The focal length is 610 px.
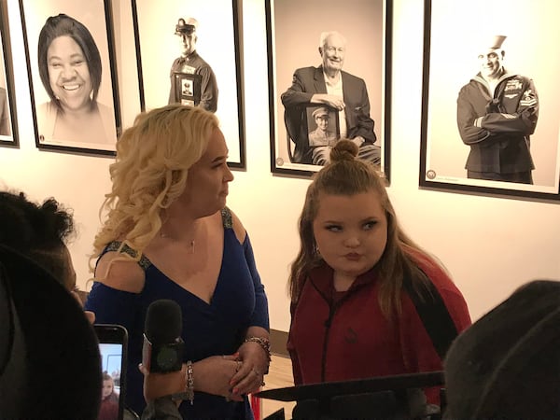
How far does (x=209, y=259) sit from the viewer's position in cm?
159

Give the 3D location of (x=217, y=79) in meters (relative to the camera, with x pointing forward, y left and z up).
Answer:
(3.60, 0.37, 0.77)

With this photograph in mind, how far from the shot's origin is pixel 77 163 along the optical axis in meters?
4.41

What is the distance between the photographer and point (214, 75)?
359 centimetres

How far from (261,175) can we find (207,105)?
542 millimetres

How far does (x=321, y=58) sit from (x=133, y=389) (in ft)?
7.45

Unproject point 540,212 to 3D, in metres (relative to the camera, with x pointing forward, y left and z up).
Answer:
(2.80, -1.21, -0.01)

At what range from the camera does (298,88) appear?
3318mm

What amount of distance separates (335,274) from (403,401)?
907 mm

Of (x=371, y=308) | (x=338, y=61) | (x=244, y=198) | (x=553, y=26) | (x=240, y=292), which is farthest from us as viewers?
(x=244, y=198)

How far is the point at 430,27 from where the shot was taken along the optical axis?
2.87 metres

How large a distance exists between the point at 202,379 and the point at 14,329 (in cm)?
101

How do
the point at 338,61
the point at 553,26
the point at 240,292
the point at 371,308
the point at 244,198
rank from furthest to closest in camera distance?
the point at 244,198 → the point at 338,61 → the point at 553,26 → the point at 240,292 → the point at 371,308

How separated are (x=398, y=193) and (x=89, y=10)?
93.8 inches

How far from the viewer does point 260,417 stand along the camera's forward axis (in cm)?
183

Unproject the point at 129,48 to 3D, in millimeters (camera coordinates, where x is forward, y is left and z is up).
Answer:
(3930, 977, 1050)

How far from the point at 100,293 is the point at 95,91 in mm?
2997

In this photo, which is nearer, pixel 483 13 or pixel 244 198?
pixel 483 13

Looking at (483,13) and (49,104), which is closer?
(483,13)

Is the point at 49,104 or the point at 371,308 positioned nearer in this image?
the point at 371,308

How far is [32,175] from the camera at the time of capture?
469 cm

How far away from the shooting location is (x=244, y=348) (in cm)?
152

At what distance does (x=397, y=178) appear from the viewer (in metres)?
3.17
